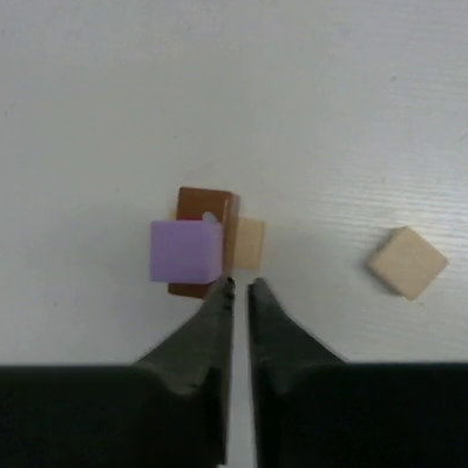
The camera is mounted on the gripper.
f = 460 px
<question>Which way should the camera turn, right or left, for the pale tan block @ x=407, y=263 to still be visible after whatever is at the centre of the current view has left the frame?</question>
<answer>Right</answer>
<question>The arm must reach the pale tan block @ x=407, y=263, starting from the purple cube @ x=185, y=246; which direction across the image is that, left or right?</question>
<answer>Right</answer>
